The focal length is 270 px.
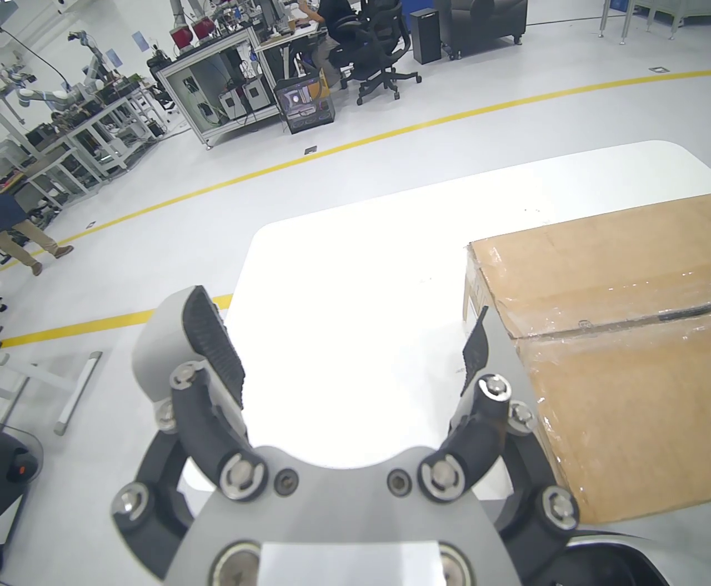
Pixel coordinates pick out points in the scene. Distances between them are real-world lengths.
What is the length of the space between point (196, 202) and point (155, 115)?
335.9 cm

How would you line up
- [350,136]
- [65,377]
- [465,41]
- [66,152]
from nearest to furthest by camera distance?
1. [65,377]
2. [350,136]
3. [465,41]
4. [66,152]

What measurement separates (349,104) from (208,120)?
1.593 m

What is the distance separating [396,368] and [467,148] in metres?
1.857

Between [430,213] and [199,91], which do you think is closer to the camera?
[430,213]

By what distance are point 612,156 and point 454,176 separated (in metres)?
1.171

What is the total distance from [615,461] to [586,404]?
0.037 meters

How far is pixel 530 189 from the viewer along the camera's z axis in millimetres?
518

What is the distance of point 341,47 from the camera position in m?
2.605

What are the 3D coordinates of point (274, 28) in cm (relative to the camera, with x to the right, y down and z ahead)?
(-71.0, -263.0, 244.8)

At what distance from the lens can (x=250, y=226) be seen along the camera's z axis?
1869mm

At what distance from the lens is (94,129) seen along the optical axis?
318.0cm

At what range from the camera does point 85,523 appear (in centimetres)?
95.8

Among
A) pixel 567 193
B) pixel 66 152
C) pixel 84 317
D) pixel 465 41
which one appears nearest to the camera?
pixel 567 193

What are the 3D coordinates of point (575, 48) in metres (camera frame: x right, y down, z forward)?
(2.238, -2.406, 2.262)

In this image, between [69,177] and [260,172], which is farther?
[69,177]

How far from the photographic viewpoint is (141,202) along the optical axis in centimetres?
268.6

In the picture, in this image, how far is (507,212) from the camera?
0.501 meters

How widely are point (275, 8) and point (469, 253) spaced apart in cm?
342.6

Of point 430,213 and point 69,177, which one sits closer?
point 430,213

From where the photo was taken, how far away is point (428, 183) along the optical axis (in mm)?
1613

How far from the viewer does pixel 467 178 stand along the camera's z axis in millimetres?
587

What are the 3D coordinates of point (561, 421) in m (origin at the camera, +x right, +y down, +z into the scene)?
(0.141, 0.083, 0.166)
